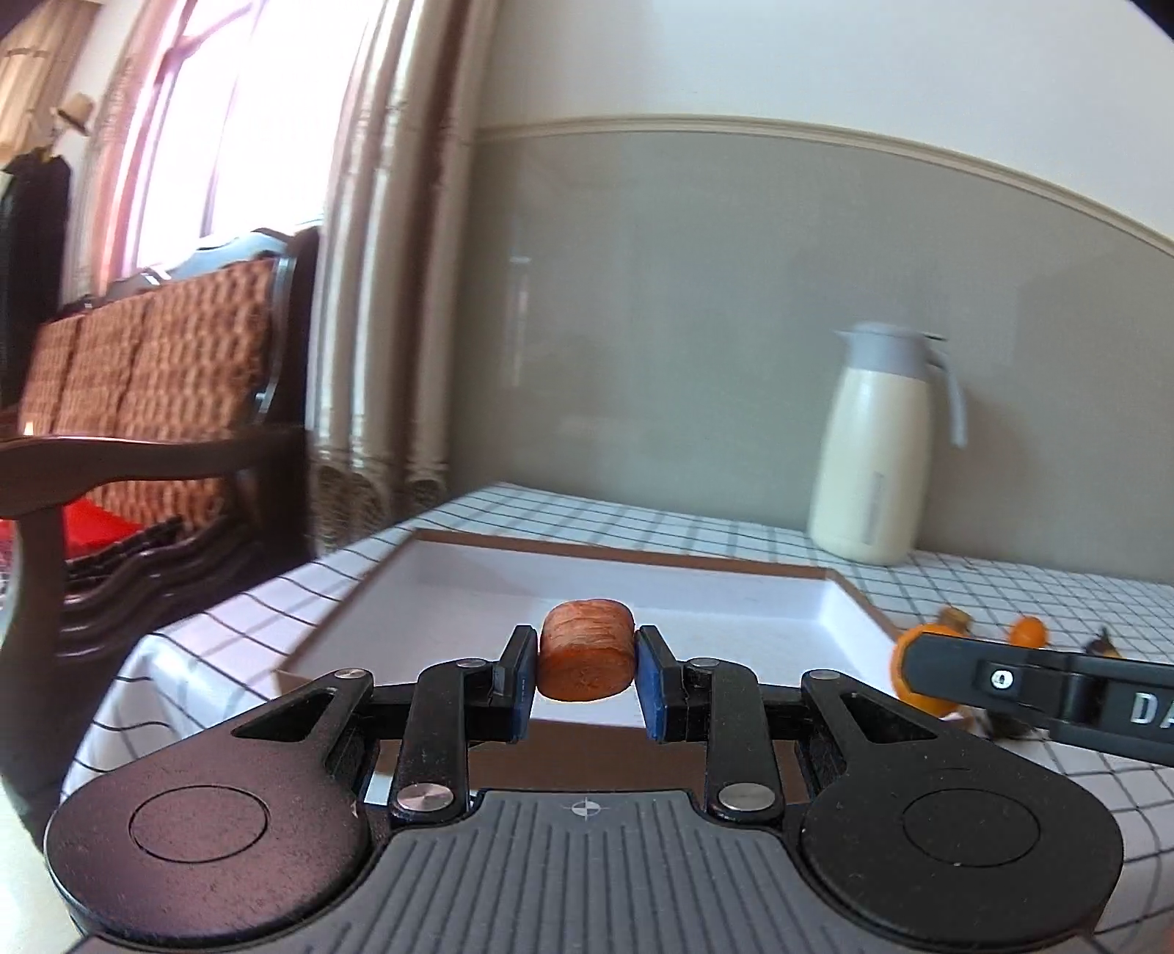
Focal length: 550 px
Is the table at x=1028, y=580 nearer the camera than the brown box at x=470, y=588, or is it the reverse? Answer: brown box
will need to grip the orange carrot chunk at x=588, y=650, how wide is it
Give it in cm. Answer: 2.3
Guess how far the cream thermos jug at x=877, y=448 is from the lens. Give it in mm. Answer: 524
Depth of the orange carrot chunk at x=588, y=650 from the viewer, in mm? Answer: 128
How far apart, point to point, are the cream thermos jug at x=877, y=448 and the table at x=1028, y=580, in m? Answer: 0.284
